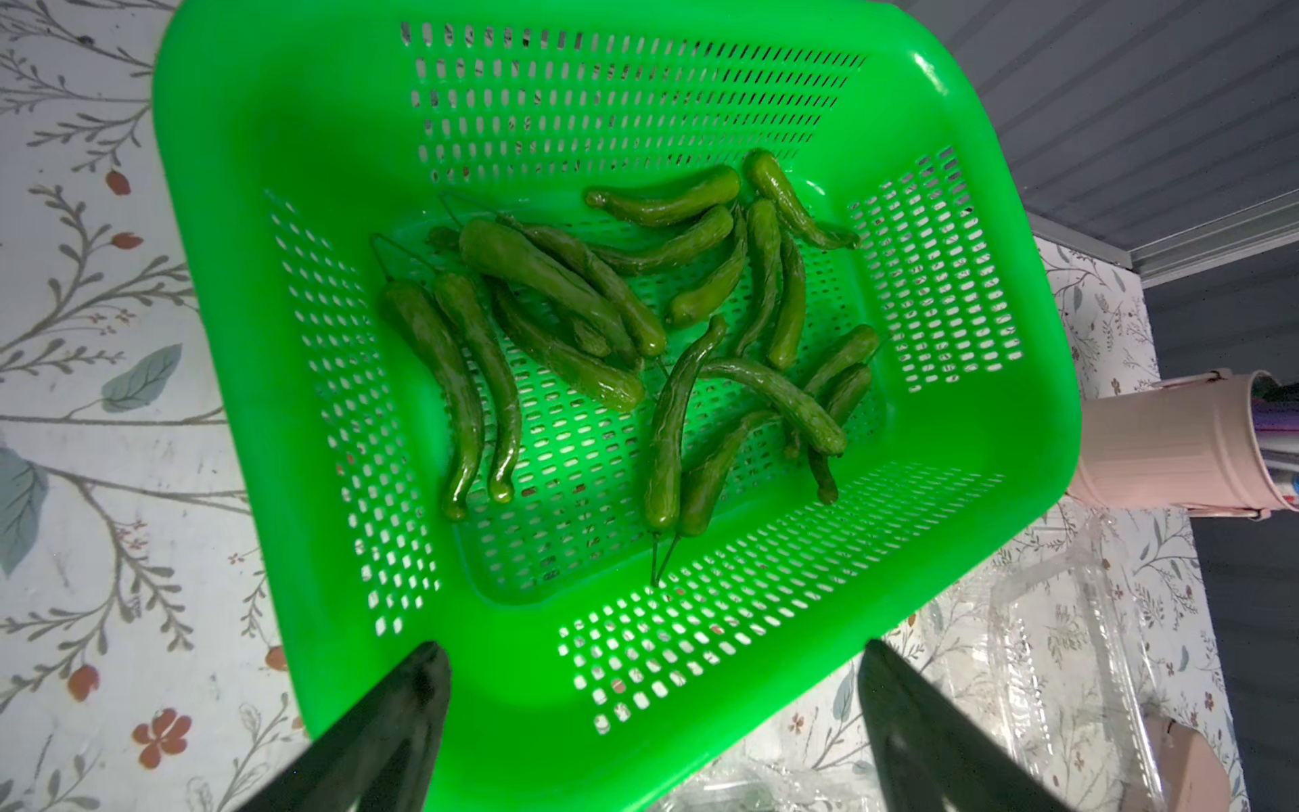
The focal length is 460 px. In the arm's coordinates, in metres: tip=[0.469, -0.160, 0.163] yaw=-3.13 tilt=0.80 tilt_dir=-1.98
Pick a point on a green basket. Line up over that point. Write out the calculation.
Green basket: pixel (211, 211)
Going straight down, the gripper lands at: (535, 587)
Error right in the image ≈ -0.104 m
Error up in the image ≈ 0.099 m
Image right, in the arm's axes = (cos(yaw), sin(yaw)) = (cos(-3.13), sin(-3.13)) = (-1.000, -0.012)
Image up, in the arm's axes = (-sin(yaw), cos(yaw)) = (0.012, -1.000)
Move = error right * image right + error up * image up = -0.104 * (-1.000, -0.012) + 0.099 * (0.012, -1.000) = (0.105, -0.098) m
Target = tip + move = (0.469, -0.160) + (0.105, -0.098) = (0.574, -0.258) m
Distance to move = sqrt(0.105^2 + (-0.098)^2) = 0.144 m
Lined up to begin with (within 0.02 m)? 0.144 >= 0.02, so no
